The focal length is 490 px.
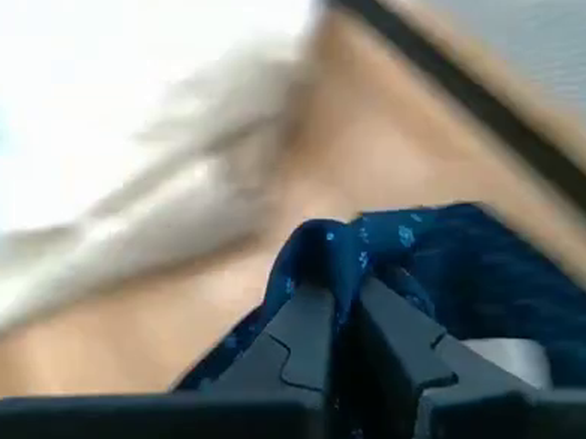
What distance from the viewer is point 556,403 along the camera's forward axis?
0.035 metres

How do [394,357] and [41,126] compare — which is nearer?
[394,357]

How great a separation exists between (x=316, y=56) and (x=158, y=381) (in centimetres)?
24.7

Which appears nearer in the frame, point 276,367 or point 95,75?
point 276,367

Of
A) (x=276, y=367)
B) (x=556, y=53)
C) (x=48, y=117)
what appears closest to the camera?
(x=276, y=367)

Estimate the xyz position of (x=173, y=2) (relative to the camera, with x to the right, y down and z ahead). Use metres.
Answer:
(-0.082, -0.149, 0.329)

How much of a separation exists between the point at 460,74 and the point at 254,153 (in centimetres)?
14.3

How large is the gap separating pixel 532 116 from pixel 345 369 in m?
0.249

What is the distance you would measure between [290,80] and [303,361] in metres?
0.253

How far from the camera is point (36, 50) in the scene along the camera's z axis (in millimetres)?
346

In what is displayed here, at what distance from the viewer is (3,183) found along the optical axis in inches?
12.56

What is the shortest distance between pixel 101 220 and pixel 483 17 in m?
0.261

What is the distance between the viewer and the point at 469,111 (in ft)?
0.983

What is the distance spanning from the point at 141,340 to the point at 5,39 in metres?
0.255

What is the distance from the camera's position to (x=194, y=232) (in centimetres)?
29.0

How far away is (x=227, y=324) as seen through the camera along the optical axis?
28.5 centimetres

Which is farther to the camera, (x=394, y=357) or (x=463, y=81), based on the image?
(x=463, y=81)

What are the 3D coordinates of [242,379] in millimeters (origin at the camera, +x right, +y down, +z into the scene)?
(-6, 20, 61)

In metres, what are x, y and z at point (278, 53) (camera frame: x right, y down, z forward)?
(-0.009, -0.099, 0.286)

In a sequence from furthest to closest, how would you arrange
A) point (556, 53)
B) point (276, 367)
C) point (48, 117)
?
1. point (48, 117)
2. point (556, 53)
3. point (276, 367)

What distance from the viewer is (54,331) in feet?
1.044

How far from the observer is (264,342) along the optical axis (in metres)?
0.072

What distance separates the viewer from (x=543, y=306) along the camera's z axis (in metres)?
0.224
